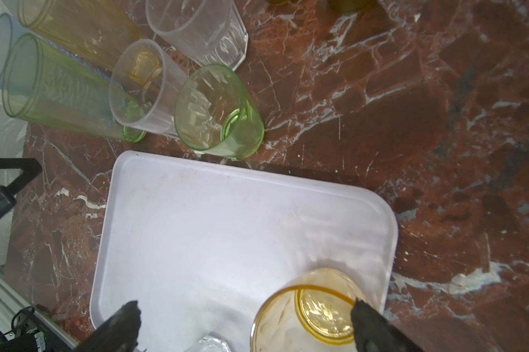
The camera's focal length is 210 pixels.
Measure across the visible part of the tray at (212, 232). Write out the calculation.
Physical size ~ 19.2 cm
Edge pixels: (231, 347), (259, 171)
Size in the image = sqrt((259 - 231)**2 + (347 - 171)**2) = 178 px
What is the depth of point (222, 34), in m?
0.220
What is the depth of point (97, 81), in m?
0.262
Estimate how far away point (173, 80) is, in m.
0.211
